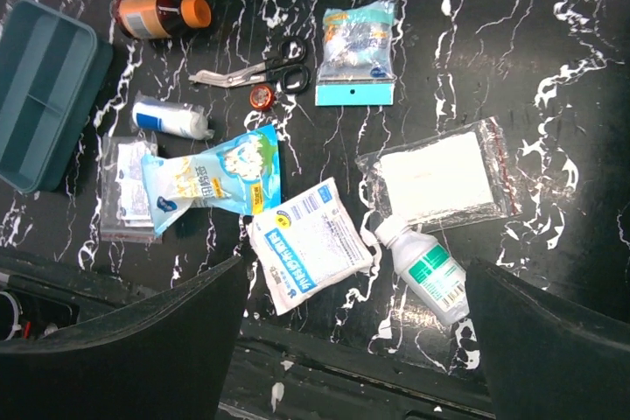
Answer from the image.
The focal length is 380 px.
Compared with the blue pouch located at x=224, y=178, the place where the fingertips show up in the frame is lower.
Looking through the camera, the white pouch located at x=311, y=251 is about 36.1 cm away.
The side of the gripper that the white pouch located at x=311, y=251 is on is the left.
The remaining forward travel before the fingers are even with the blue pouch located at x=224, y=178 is 19.5 cm.
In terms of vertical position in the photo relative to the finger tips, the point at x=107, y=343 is further down.
